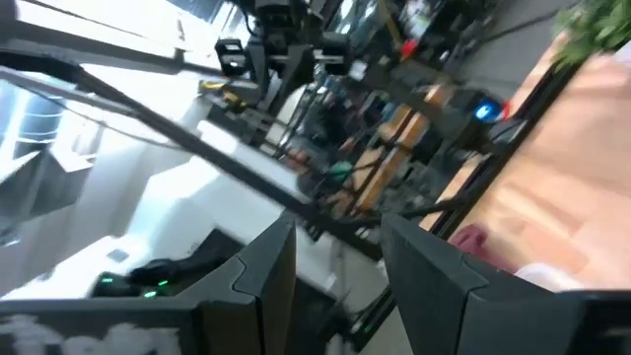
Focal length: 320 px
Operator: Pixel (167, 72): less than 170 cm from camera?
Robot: No.
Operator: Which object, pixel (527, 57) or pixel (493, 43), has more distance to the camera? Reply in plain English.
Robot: It would be pixel (493, 43).
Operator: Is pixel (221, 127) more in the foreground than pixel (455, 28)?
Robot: No.
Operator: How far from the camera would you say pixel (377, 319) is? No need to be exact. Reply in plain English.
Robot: It's roughly 88 cm from the lens.
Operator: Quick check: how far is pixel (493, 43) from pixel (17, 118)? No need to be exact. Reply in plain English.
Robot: Looks like 452 cm.
